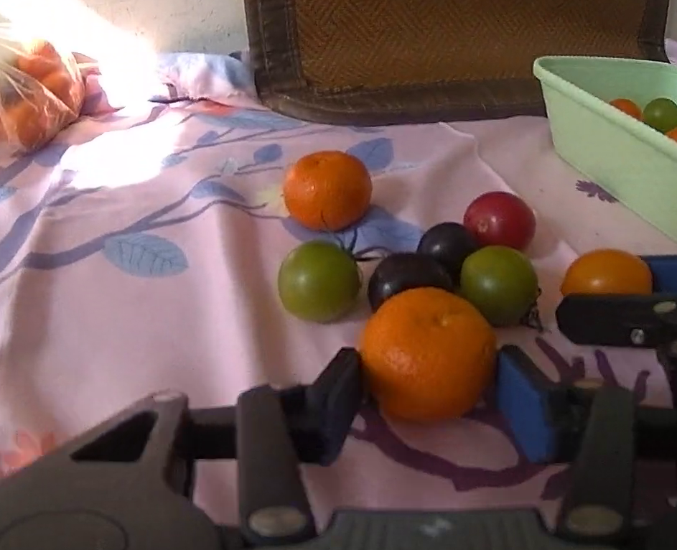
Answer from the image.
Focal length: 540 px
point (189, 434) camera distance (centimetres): 9.4
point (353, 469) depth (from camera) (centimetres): 14.5
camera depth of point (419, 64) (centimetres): 38.2
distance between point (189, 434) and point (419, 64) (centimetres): 35.6
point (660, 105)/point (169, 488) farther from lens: point (660, 105)
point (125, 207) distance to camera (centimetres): 24.2
